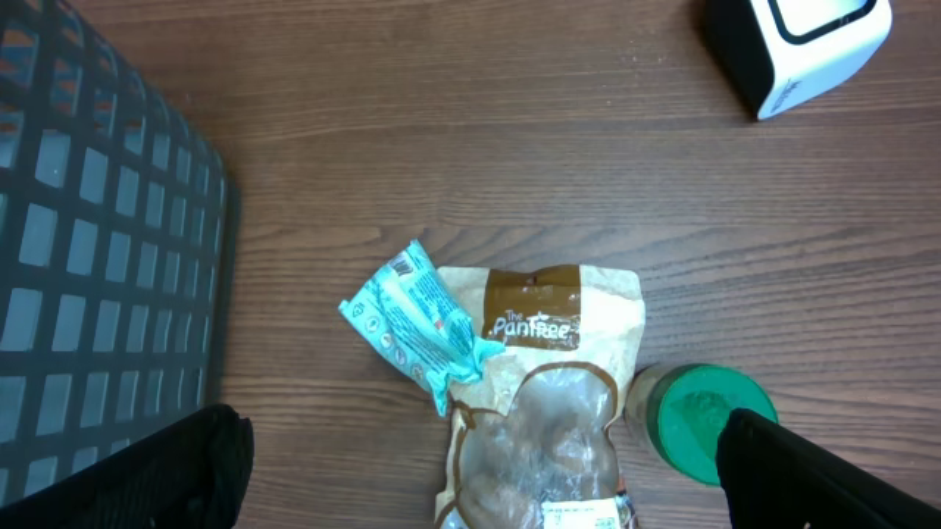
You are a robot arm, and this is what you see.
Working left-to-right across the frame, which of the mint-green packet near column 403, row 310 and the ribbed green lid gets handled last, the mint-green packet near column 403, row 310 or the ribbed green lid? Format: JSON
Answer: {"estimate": "the ribbed green lid"}
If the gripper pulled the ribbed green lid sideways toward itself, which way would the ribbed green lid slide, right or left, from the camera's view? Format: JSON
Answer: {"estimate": "left"}
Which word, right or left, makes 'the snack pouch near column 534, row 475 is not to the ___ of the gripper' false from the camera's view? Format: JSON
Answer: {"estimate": "right"}
